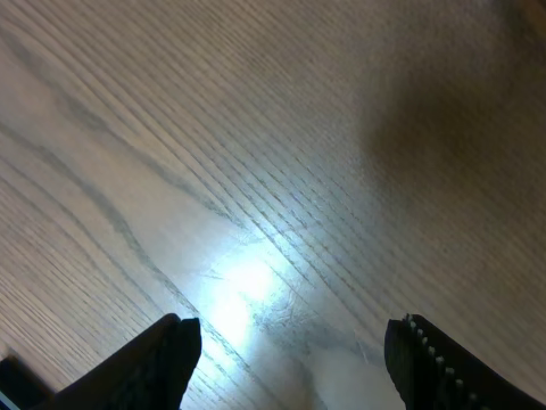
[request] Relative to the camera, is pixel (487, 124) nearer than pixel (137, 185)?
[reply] Yes
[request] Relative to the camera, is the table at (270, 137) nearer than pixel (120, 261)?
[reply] Yes
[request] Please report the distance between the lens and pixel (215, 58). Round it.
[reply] The camera is 22 cm from pixel (215, 58).
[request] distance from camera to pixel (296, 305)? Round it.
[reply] Estimated at 23 cm.
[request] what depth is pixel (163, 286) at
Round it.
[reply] Somewhere near 25 cm.
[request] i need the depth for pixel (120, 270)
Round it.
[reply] Estimated at 26 cm.
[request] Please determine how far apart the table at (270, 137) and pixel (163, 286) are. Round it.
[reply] About 12 cm.
